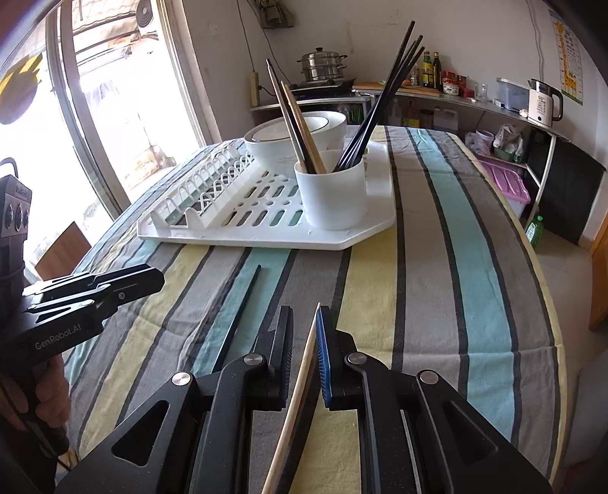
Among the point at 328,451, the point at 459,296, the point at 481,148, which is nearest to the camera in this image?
the point at 328,451

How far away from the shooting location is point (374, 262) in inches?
7.91

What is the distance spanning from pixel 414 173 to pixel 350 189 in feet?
0.558

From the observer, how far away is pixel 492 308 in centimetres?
14.1

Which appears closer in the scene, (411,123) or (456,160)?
(456,160)

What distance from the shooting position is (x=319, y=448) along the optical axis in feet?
0.346

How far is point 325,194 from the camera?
197 mm

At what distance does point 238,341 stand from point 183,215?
238mm

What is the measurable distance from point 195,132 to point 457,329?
1.410 metres

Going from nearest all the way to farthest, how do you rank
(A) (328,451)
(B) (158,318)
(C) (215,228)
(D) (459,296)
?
(A) (328,451), (D) (459,296), (B) (158,318), (C) (215,228)

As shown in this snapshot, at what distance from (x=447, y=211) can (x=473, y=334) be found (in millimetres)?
153

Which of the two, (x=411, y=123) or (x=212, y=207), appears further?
(x=411, y=123)

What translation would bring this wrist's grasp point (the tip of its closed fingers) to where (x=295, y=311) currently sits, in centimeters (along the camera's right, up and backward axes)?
(-0.6, -0.8, -5.1)

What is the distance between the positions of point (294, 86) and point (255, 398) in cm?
137.0

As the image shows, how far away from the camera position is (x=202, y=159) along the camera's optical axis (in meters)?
0.538

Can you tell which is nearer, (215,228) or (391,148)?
(215,228)

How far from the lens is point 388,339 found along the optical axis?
150 mm

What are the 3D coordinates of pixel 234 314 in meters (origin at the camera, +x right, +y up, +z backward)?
(-0.057, -0.050, -0.187)

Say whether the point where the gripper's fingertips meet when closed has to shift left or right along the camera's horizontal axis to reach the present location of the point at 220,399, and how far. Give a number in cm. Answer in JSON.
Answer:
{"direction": "left", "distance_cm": 2.5}

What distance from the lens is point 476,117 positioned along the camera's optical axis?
0.949 m

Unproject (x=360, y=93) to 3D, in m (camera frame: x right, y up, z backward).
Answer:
(0.287, 0.790, -0.920)

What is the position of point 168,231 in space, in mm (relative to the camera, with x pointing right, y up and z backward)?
(-184, 32, -284)

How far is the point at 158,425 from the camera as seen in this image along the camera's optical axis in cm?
4.7

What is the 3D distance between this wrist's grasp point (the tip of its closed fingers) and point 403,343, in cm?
7.6

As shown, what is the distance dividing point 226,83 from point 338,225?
1.274 m

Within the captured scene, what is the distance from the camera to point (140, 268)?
6.10 inches

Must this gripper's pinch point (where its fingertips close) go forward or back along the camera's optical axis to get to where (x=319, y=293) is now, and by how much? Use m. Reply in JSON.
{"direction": "forward", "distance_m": 0.059}
